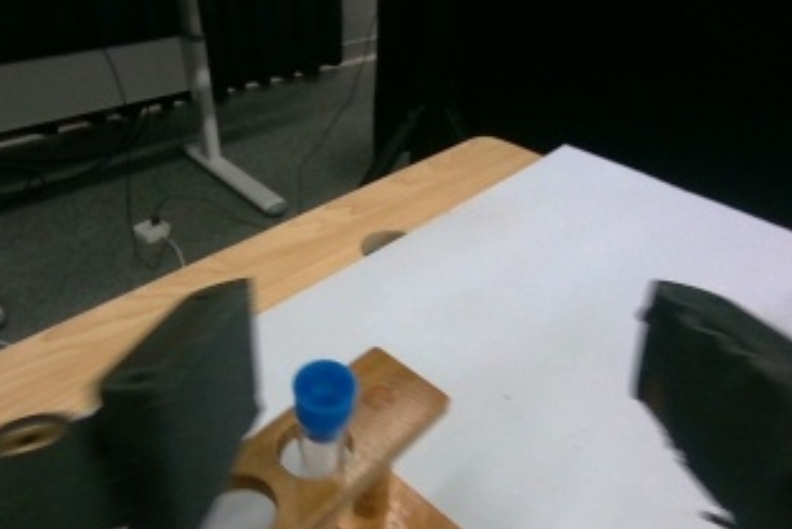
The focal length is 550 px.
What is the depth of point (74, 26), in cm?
160.3
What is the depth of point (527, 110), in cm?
128.9
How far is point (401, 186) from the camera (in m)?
0.518
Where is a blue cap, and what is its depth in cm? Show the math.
Location: (325, 383)
Edge pixels: (325, 360), (325, 439)
Size in pixels = 439 - 360 = 79 px
True size: about 2.0 cm
Depth = focal length * true size / size in pixels = 550 * 2.0 / 79 = 13.9 cm
